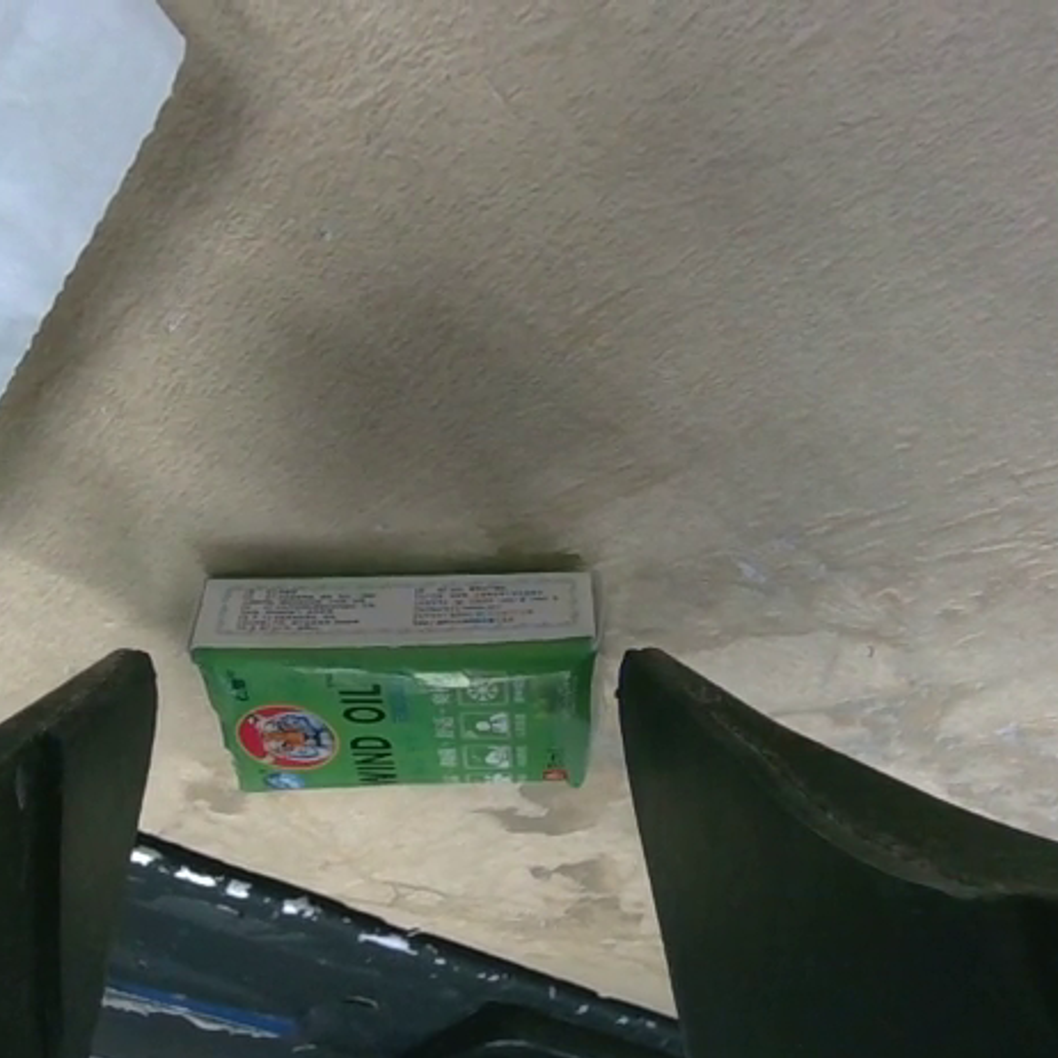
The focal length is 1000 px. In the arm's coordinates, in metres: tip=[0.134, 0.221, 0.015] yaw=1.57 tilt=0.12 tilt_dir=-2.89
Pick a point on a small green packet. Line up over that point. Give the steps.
Small green packet: at (388, 681)
Spot straight below the gripper: (385, 667)
Gap right in the image ≈ 0.000 m
Gap up in the image ≈ 0.008 m
Image right, in the arm's axes = (cos(yaw), sin(yaw)) = (cos(1.57), sin(1.57)) = (0.001, 1.000)
Image up, in the arm's axes = (-sin(yaw), cos(yaw)) = (-1.000, 0.001)
Move = gap right · image right + gap up · image up = 0.000 · (0.001, 1.000) + 0.008 · (-1.000, 0.001) = (-0.008, 0.000) m
New position = tip + move = (0.134, 0.221) + (-0.008, 0.000) = (0.126, 0.221) m
Distance to move = √((-0.008)² + 0.000²) = 0.008 m
Already lined up (within 0.02 m)? 0.008 < 0.02, so yes
